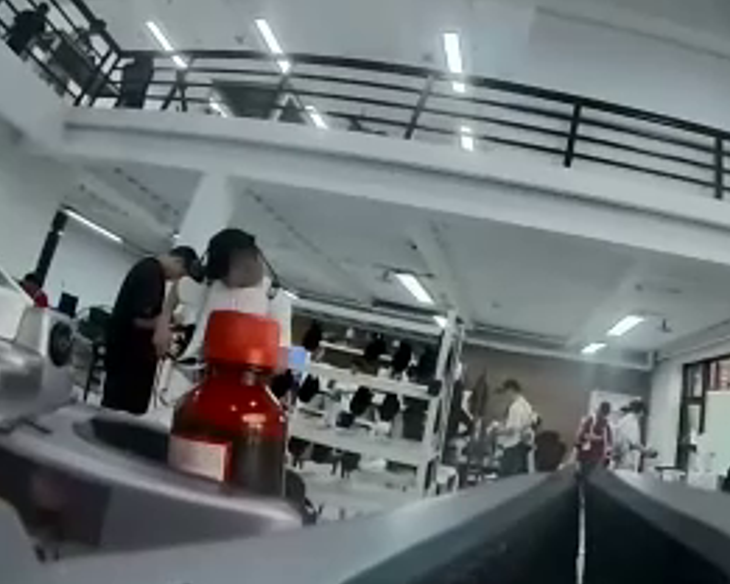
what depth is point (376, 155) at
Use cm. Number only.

311.0

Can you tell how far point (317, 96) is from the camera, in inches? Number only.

155.2

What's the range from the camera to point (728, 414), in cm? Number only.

375.8

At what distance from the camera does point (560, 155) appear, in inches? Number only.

118.5

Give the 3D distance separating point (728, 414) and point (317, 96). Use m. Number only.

5.921

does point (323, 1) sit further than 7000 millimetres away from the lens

nope

